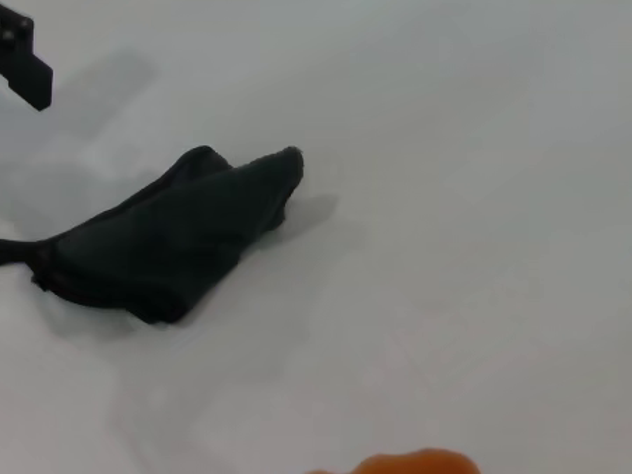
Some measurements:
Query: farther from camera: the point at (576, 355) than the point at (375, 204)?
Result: nope
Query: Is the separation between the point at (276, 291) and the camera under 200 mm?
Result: nope
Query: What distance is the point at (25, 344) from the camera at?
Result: 398 mm
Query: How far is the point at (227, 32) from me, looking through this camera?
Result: 533 mm
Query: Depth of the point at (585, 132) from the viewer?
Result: 422 mm
